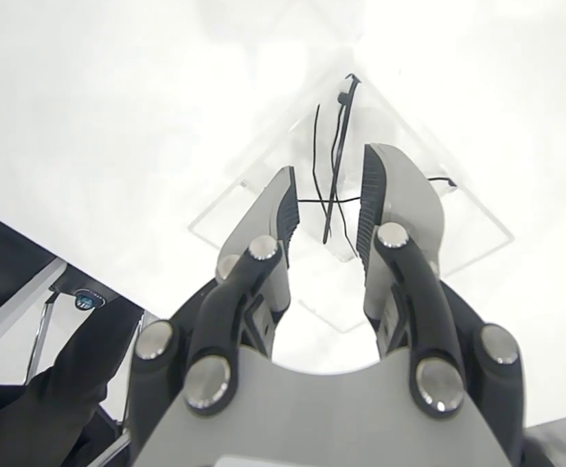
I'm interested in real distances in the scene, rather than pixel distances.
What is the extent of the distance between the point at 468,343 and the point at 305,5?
121 millimetres

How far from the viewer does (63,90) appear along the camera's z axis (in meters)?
0.149

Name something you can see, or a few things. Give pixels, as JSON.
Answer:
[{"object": "zip tie", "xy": [342, 134]}, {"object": "clear square tray", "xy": [466, 237]}]

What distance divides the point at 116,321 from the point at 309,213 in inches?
32.35

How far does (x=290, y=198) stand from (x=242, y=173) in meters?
0.056

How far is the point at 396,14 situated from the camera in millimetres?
97

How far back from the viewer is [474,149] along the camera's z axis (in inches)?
4.99

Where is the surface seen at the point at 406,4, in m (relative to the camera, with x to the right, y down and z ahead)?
(0.046, -0.086, 0.094)

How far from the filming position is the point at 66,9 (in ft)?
0.403

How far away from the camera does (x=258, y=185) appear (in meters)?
0.164

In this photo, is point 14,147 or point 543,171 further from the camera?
point 14,147

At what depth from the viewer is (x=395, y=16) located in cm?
9.8

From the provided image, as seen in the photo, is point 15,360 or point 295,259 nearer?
point 295,259

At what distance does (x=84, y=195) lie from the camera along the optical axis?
0.191m

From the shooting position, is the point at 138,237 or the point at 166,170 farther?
the point at 138,237

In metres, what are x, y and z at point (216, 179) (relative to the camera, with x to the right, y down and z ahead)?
(-0.034, -0.030, 0.167)

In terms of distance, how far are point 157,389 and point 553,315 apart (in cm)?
22.9

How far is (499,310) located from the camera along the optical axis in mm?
194
